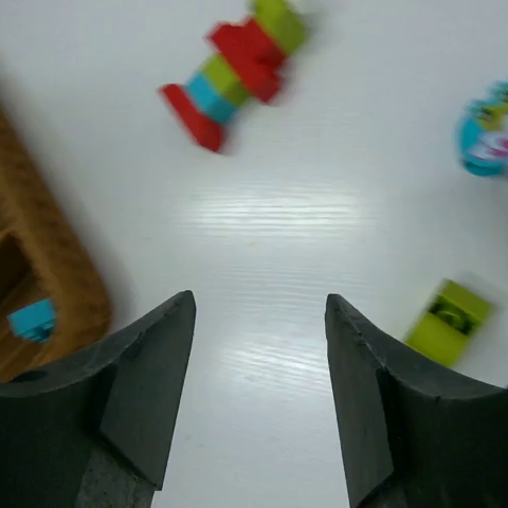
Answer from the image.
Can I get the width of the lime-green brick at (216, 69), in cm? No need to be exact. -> 2 centimeters
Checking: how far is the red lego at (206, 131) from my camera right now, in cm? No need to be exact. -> 32 centimeters
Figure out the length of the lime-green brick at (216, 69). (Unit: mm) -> 41 millimeters
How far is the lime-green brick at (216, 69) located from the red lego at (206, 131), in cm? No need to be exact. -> 5 centimeters
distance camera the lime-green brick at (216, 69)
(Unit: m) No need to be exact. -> 0.32 meters
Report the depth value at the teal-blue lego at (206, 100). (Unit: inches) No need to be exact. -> 13 inches
